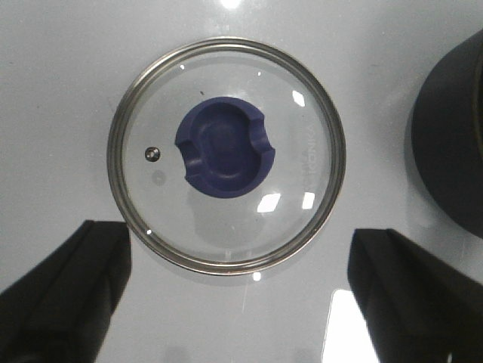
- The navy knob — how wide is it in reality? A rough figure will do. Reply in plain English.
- Maybe 5 centimeters.
